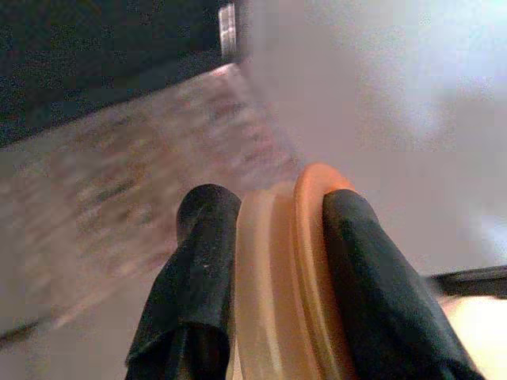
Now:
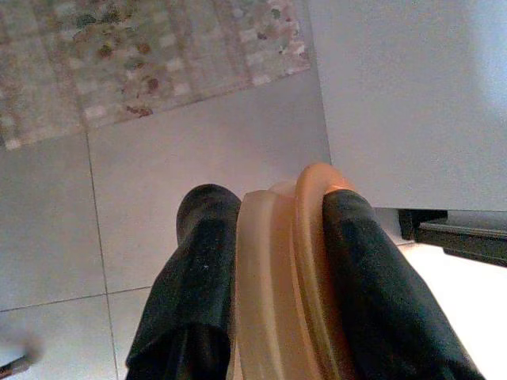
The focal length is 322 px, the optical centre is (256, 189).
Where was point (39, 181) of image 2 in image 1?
[92, 343]
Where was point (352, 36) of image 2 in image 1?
[327, 144]
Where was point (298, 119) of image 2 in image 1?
hidden
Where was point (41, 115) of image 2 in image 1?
[86, 281]
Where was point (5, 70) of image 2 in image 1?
[53, 251]
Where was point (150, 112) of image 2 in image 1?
hidden
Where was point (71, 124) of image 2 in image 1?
[113, 281]
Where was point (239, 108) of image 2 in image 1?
hidden
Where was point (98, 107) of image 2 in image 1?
[133, 259]
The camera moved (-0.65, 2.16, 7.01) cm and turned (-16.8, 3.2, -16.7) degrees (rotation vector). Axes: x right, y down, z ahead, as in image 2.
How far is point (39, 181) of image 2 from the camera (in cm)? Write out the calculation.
Same point in image 1: (92, 343)
Lens distortion: small
With the camera's turn undone = (92, 343) rotated by (16.8, -3.2, 16.7) degrees = (58, 191)
Disparity in x = 58 − 39 = 19 px
Pixels from centre = 58 − 256 = -198 px
Depth = (focal length × move right − pixels from centre × move ahead) / disparity = (322 × (-0.65) − (-198) × 7.01) / 19 = (-209.3 − (-1387.98)) / 19 = 1178.68 / 19 = 62.0 cm
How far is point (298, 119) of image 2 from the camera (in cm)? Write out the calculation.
Same point in image 1: hidden, so can't triangulate
Estimated depth ≈ 67.1 cm
